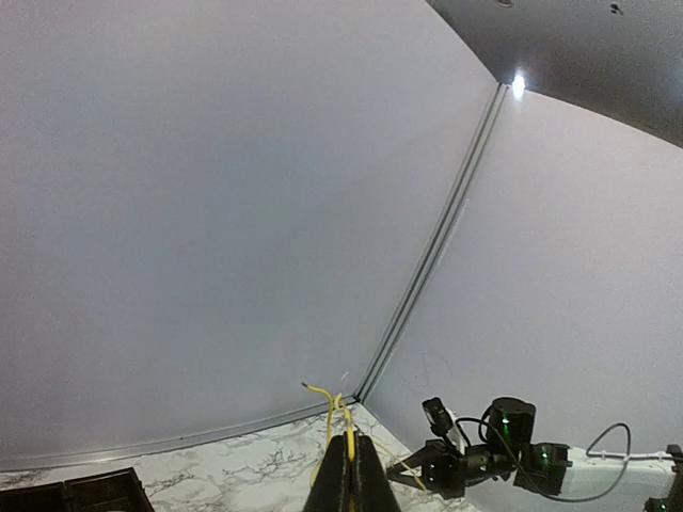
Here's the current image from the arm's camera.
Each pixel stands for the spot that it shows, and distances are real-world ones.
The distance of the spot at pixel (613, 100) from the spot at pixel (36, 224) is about 283.5 cm.
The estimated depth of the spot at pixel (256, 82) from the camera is 43.4 cm.
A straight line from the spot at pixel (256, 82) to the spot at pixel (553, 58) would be 240.8 cm long.
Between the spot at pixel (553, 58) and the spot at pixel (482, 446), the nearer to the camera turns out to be the spot at pixel (482, 446).
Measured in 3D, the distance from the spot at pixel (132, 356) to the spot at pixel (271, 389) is 34.3 cm.
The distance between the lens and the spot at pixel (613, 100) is 181.2 cm.
